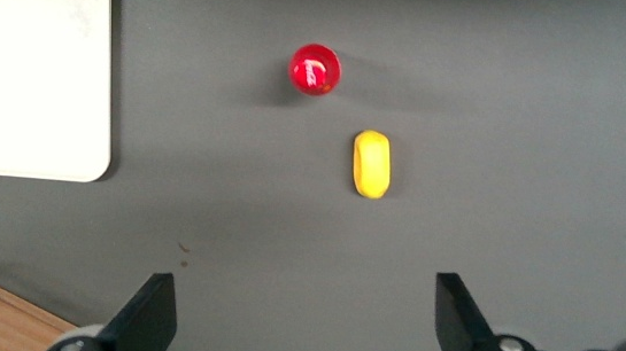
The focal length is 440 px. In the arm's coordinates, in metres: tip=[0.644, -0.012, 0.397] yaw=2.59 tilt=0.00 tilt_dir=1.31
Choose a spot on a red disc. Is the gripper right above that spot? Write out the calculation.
Red disc: pixel (314, 69)
Spot straight below the gripper: (321, 130)
Error right in the picture ≈ -0.001 m
Error up in the picture ≈ 0.074 m
Picture right, in the arm's axes = (cos(yaw), sin(yaw)) = (cos(2.59), sin(2.59)) = (-0.852, 0.524)
Picture up, in the arm's axes = (-sin(yaw), cos(yaw)) = (-0.524, -0.852)
Move = error right × picture right + error up × picture up = -0.001 × (-0.852, 0.524) + 0.074 × (-0.524, -0.852) = (-0.038, -0.064) m
Goal = tip + move = (0.644, -0.012) + (-0.038, -0.064) = (0.606, -0.076) m
Distance to move = √((-0.038)² + (-0.064)²) = 0.074 m
Lined up (within 0.02 m)? 0.074 ≥ 0.02, so no
